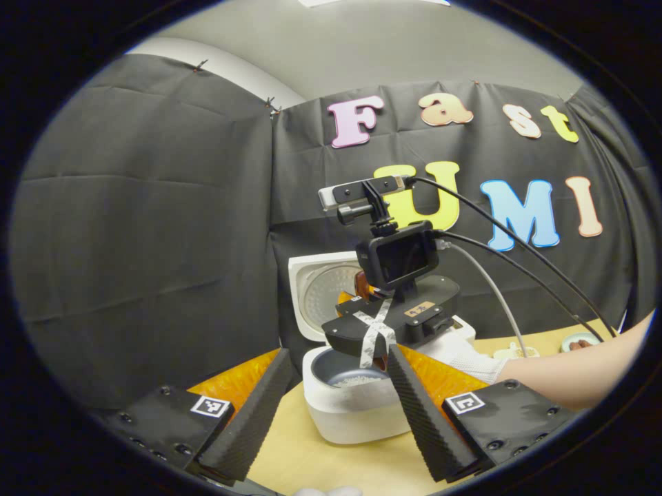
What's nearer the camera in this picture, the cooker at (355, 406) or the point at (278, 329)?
The cooker at (355, 406)

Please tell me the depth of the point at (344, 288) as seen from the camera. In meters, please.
Approx. 0.554 meters

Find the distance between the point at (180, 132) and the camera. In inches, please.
Approx. 23.1 inches

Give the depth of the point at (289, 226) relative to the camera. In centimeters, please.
Approx. 103.6 centimeters

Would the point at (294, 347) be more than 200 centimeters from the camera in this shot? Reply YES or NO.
NO

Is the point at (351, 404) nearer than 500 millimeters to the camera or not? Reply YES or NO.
YES

